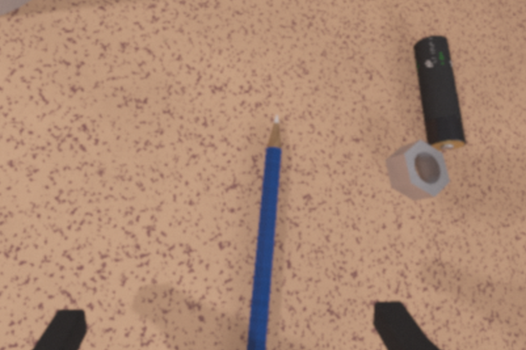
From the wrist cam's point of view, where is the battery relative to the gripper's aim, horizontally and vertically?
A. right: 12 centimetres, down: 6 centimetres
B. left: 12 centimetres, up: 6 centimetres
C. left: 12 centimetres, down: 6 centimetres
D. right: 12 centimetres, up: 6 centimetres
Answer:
D
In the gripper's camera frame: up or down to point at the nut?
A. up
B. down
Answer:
A
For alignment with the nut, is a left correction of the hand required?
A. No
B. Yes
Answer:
A
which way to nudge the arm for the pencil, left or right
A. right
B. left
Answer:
A
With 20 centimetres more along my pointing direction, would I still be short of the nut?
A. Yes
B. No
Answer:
B
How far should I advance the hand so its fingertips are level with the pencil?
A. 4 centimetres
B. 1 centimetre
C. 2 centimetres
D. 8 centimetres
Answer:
A
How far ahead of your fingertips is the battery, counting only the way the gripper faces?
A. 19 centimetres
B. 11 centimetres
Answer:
B
